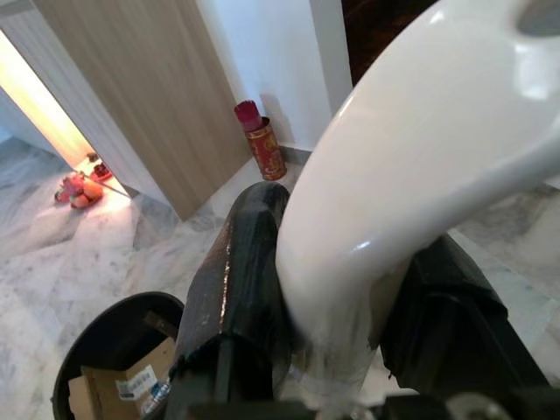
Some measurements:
What's the distance from my viewpoint to point 101,321? 74.5 centimeters
Which is nearer to us in this shot, point 250,135 or point 304,15? point 304,15
What's farther from the viewpoint: point 336,87 or point 540,225? point 336,87
What distance is there between point 540,225 and point 101,321? 106.9 centimeters
Tell me how far into the scene point 113,95 sits, measured from the camera. 99.0 centimeters
Find the distance between point 524,227 and the camera. 91.0 centimeters
Next, the distance between point 524,227 and point 336,87. 63.6 centimeters
